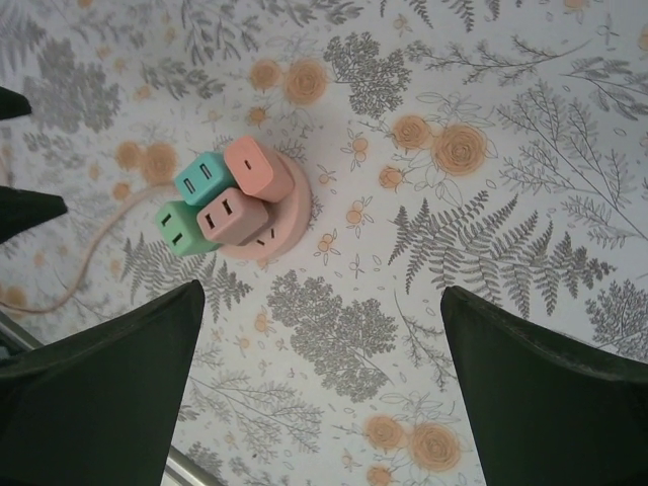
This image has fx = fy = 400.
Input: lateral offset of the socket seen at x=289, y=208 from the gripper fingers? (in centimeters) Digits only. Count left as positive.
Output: 2.9
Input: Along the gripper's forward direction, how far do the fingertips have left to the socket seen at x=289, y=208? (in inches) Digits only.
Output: 5.9
